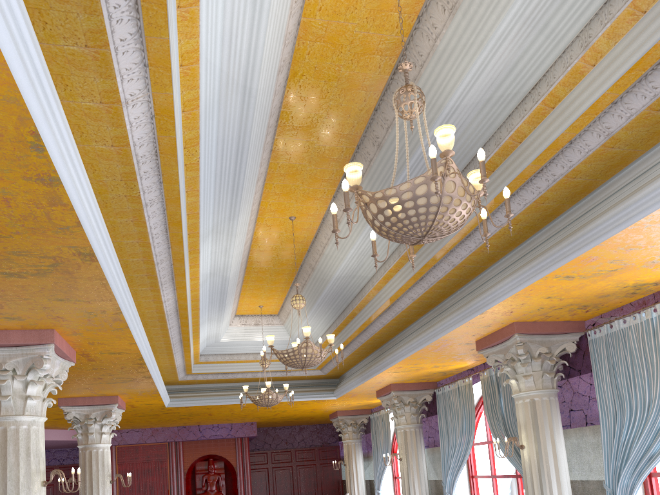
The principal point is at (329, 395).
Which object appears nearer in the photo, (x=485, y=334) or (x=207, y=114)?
(x=207, y=114)

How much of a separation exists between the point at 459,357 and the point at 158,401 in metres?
6.29

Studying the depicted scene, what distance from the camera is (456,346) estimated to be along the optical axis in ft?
27.5

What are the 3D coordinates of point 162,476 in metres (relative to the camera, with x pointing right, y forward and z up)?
(-5.20, 17.15, -2.51)

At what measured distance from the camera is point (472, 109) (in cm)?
462

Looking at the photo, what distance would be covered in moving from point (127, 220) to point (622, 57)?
3.86 metres

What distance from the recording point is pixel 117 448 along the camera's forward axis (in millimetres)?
16981

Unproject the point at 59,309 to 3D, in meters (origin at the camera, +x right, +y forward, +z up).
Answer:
(-2.55, 5.21, 0.81)

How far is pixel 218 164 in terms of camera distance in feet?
16.8

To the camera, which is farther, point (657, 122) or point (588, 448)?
point (588, 448)

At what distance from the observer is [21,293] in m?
4.72

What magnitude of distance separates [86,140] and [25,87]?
133 centimetres

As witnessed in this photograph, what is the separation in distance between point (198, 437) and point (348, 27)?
561 inches

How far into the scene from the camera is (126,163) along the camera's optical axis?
12.8 feet

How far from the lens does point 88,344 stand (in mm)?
6558

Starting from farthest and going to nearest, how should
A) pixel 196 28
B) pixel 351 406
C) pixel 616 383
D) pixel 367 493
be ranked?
1. pixel 367 493
2. pixel 351 406
3. pixel 616 383
4. pixel 196 28

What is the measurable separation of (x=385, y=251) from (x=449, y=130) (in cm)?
435

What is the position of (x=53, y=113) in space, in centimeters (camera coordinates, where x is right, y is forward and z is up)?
(-131, 262, 134)

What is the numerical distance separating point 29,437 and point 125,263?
214 cm

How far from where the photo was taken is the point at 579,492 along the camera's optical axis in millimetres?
7685

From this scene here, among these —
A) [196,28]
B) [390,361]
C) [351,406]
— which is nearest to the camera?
[196,28]

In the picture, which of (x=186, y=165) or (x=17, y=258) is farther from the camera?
(x=186, y=165)

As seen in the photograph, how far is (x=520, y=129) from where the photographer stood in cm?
439
